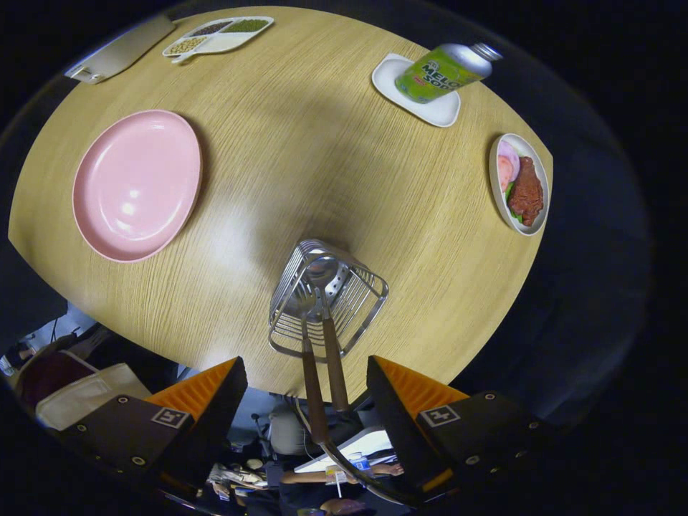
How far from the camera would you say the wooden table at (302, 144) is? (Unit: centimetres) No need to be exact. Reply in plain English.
I'd estimate 23 cm.
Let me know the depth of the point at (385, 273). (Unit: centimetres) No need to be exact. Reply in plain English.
Close to 30 cm.
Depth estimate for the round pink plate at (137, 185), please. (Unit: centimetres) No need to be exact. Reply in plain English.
I'd say 19 cm.
